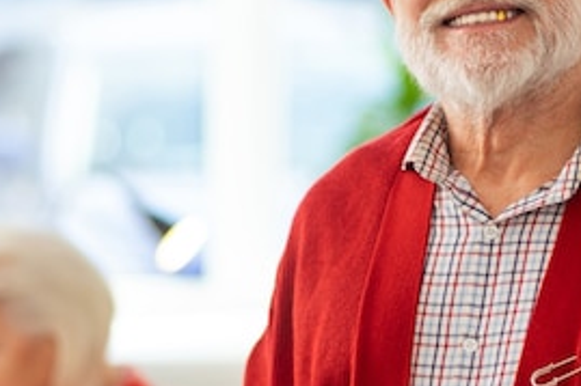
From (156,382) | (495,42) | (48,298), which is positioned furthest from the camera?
(156,382)

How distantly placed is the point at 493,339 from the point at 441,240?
120 mm

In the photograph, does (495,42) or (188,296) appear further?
(188,296)

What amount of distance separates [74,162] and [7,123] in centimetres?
16

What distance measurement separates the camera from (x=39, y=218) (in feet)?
12.5

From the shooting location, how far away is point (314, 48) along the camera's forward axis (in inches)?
154

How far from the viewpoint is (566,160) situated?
1605 mm

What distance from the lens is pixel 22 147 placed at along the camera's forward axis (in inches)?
151

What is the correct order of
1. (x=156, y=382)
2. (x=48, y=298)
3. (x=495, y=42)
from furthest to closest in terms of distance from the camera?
1. (x=156, y=382)
2. (x=48, y=298)
3. (x=495, y=42)

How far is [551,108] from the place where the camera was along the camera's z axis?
1615 millimetres

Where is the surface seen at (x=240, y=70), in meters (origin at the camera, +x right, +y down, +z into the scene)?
(-0.11, -0.26, 3.83)

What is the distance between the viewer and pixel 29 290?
2.62 m

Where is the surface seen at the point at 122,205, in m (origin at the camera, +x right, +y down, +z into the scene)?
(-0.36, 0.03, 3.88)

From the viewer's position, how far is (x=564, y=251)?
60.8 inches

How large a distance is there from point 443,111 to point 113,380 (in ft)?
3.71

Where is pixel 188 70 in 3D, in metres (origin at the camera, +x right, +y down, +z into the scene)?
(-0.22, -0.26, 3.87)

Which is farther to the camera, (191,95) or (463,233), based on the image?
(191,95)

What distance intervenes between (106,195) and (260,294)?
39 cm

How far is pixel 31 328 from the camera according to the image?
8.60ft

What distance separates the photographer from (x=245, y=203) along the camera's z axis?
12.7 ft

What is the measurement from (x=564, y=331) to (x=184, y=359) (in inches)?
84.5

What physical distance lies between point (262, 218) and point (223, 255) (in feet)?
0.38

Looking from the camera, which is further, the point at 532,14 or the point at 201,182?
the point at 201,182
